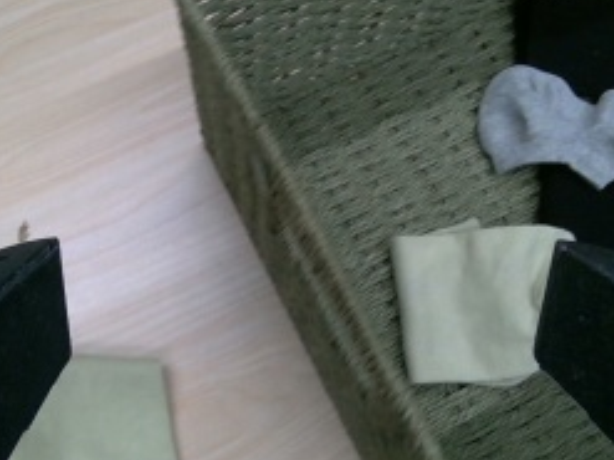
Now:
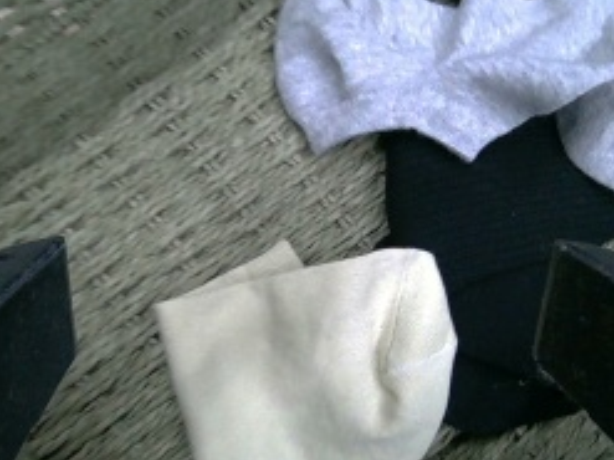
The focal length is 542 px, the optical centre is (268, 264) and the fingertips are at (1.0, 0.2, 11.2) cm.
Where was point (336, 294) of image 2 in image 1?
[513, 245]
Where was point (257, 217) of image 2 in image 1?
[454, 204]
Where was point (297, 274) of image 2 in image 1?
[489, 231]
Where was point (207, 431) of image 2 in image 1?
[416, 318]
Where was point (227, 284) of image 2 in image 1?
[437, 234]
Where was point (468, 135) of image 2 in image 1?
[601, 173]
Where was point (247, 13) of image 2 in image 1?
[462, 87]
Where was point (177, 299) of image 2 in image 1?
[409, 236]
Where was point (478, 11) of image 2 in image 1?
[612, 105]
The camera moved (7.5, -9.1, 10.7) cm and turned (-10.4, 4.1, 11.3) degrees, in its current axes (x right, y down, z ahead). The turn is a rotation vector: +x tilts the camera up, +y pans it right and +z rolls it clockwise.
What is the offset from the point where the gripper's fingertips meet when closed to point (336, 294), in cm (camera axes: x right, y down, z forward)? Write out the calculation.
Match in image 1: (513, 245)
Lens distortion: small
Without the rotation = (513, 245) rotated by (10.4, -4.1, -11.3) degrees = (456, 103)
Parallax in y = 103 - 294 = -191 px
Pixels from centre = 103 - 264 = -161 px
Depth = (focal length × move down - pixels from centre × move ahead) / parallax = (542 × (-9.1) - (-161) × 10.7) / (-191) = (-4932.2 - (-1722.7)) / (-191) = -3209.5 / (-191) = 16.8 cm
Right of the camera = (x - centre x) × depth / focal length = (336 - 268) × 16.8 / 542 = 2.1 cm
Down from the camera = (y - centre y) × depth / focal length = (294 - 264) × 16.8 / 542 = 0.9 cm
From the fingertips = (right, down, depth) - fingertips = (2.1, 0.9, 16.8) - (1.0, 0.2, 11.2) = (1.1, 0.7, 5.6) cm
Would the fingertips close on that exact spot? no
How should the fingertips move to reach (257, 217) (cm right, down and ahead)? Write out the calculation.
Match in image 1: (454, 204)
Lens distortion: small
Without the rotation = (454, 204) rotated by (10.4, -4.1, -11.3) degrees = (393, 71)
Parallax in y = 71 - 217 = -146 px
Pixels from centre = 71 - 264 = -193 px
Depth = (focal length × move down - pixels from centre × move ahead) / parallax = (542 × (-9.1) - (-193) × 10.7) / (-146) = (-4932.2 - (-2065.1)) / (-146) = -2867.1 / (-146) = 19.6 cm
Right of the camera = (x - centre x) × depth / focal length = (257 - 268) × 19.6 / 542 = -0.4 cm
Down from the camera = (y - centre y) × depth / focal length = (217 - 264) × 19.6 / 542 = -1.7 cm
From the fingertips = (right, down, depth) - fingertips = (-0.4, -1.7, 19.6) - (1.0, 0.2, 11.2) = (-1.4, -1.9, 8.4) cm
Would the fingertips close on that exact spot? no
